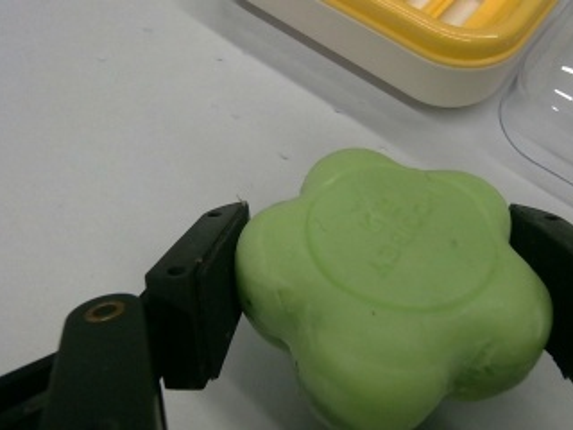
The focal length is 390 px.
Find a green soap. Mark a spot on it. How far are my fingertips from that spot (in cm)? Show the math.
Where the fingertips would meet: at (373, 237), depth ≈ 11.2 cm
Green soap: at (389, 287), depth ≈ 6.6 cm
Forward = object depth - fingertip depth = 6.6 - 11.2 = -4.6 cm
Right of the fingertips ≈ -0.1 cm
Down from the fingertips ≈ 0.6 cm
Distance = sqrt(forward^2 + right^2 + down^2) = sqrt((-4.6)^2 + (-0.1)^2 + 0.6^2) = 4.6 cm
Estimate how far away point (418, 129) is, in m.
0.14
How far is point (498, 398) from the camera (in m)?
0.11
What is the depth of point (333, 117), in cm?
14.4
